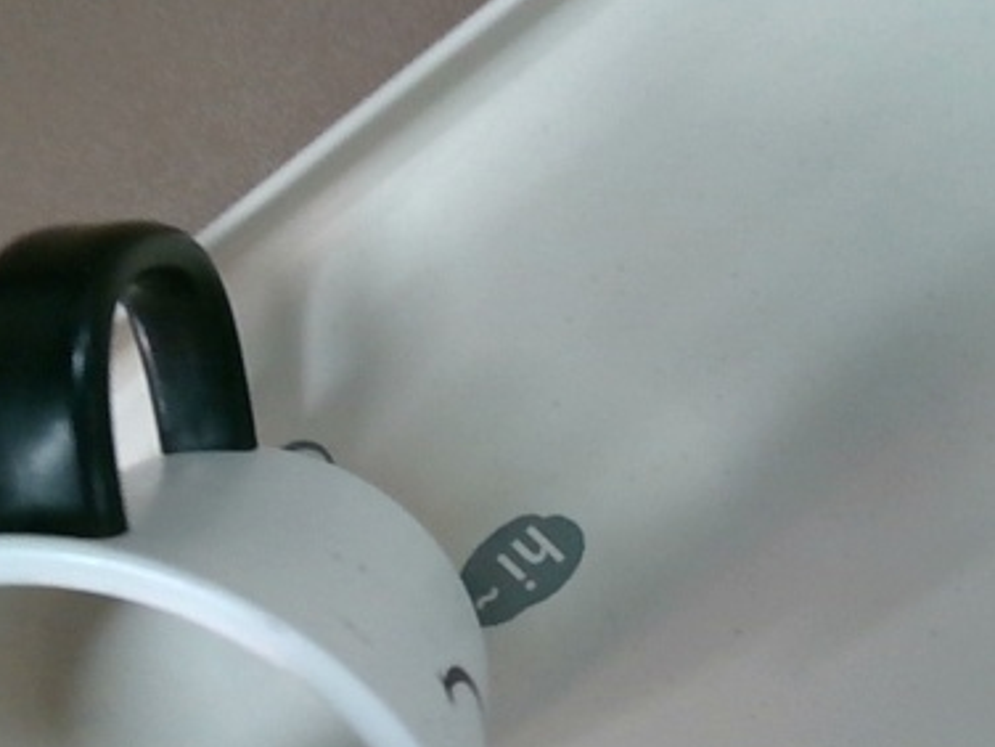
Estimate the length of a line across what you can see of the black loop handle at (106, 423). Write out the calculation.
Physical span ≈ 3.6 cm
Opposite edges: (81, 226), (121, 531)
Apparent span = √((121 - 81)² + (531 - 226)²) = 308 px
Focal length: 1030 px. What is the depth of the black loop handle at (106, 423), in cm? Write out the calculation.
Depth = focal length × physical span / apparent span = 1030 × 3.6 / 308 = 12.0 cm
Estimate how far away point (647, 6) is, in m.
0.173
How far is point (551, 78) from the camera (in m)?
0.175
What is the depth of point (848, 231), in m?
0.181
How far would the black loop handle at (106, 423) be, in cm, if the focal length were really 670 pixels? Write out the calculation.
Depth = focal length × physical span / apparent span = 670 × 3.6 / 308 = 7.8 cm
